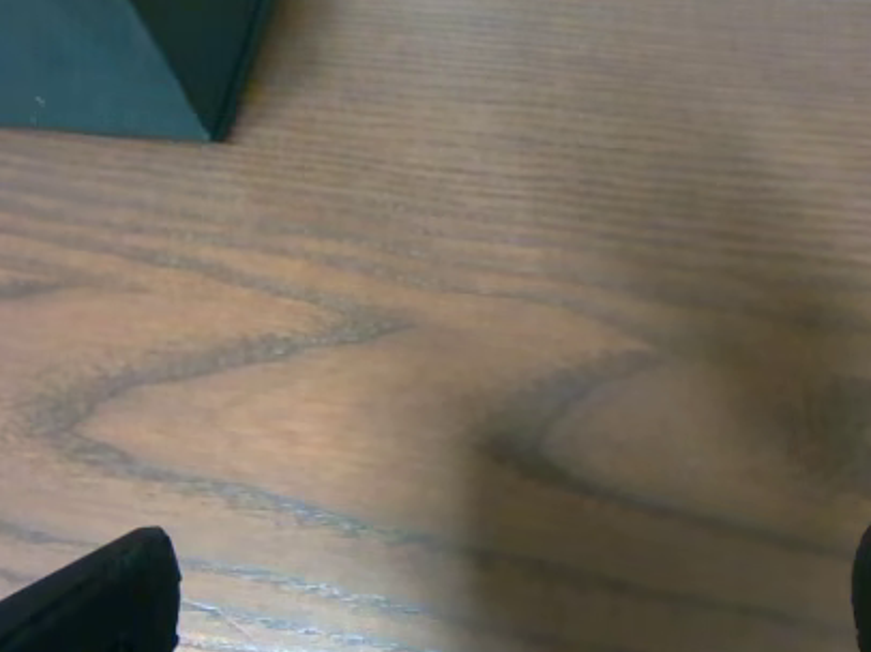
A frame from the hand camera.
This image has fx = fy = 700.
The end effector reaches the container at (39, 28) with its fingertips after moving 0.14 m to the left, 0.07 m up and 0.15 m forward.
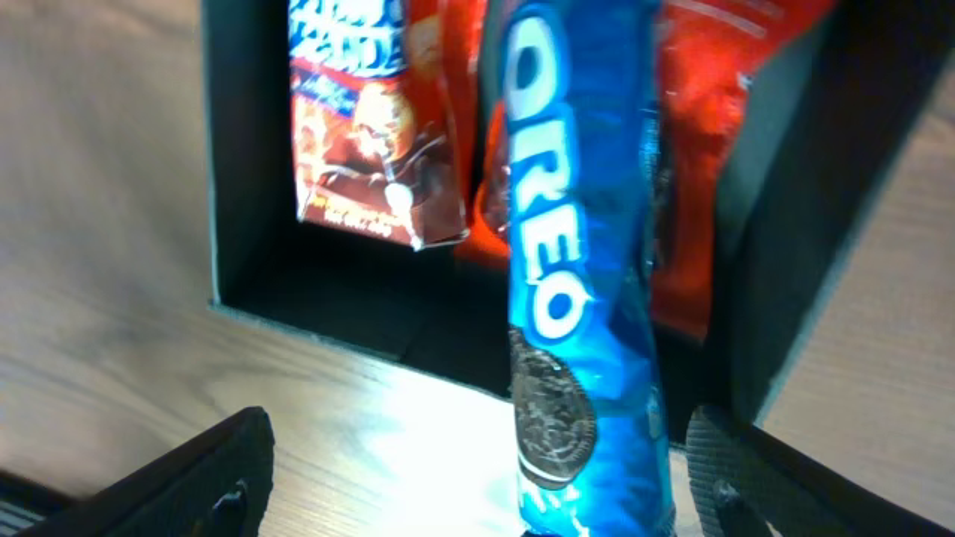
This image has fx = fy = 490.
The end effector reaches the blue cookie packet at (575, 254) with its fingertips after moving 0.02 m to the right, 0.03 m up and 0.03 m forward.
